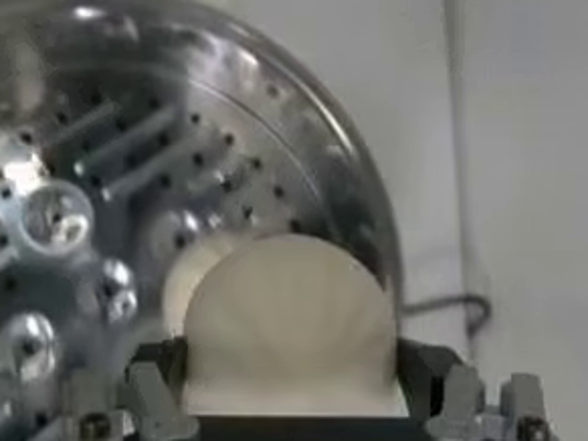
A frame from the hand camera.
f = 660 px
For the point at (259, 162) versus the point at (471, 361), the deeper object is the point at (471, 361).
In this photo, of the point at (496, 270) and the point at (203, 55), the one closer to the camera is the point at (203, 55).
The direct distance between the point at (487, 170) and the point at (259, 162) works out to 27.5 cm.
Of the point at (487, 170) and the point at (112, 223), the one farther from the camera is the point at (487, 170).
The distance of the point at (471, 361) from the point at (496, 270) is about 8.0 cm.
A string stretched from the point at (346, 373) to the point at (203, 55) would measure 23.4 cm.
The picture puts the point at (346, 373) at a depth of 22.3 cm.
